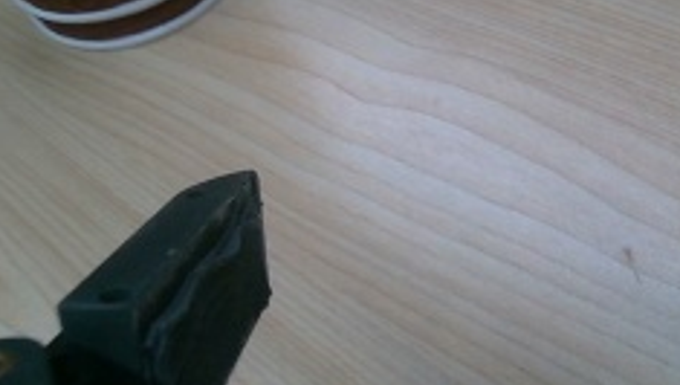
the spot at [180, 76] depth value (centimeters): 22.8
farther from camera (the spot at [360, 253] vs the spot at [536, 10]): spot at [536, 10]
camera-to-spot at [664, 267] distance (centimeters): 15.6
measured depth of the spot at [551, 366] (centimeters): 15.2
the spot at [597, 383] depth from viewpoint (centimeters): 14.7
